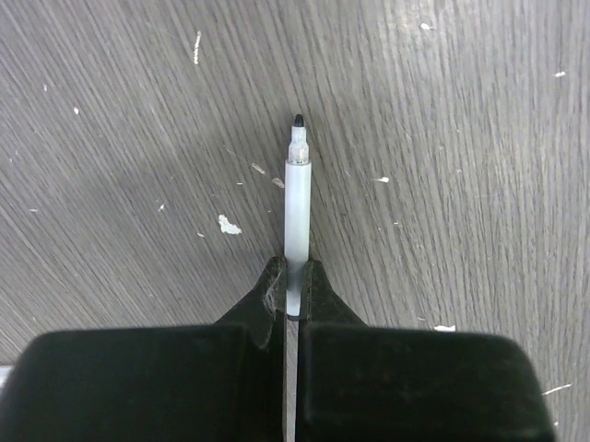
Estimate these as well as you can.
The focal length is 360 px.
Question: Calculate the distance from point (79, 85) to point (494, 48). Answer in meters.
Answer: 0.134

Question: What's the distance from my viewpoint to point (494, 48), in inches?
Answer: 4.2

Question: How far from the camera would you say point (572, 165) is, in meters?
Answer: 0.123

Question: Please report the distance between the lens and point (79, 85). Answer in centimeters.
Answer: 12.2

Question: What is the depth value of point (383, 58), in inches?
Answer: 4.4

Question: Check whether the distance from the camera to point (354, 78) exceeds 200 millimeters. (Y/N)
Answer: N.

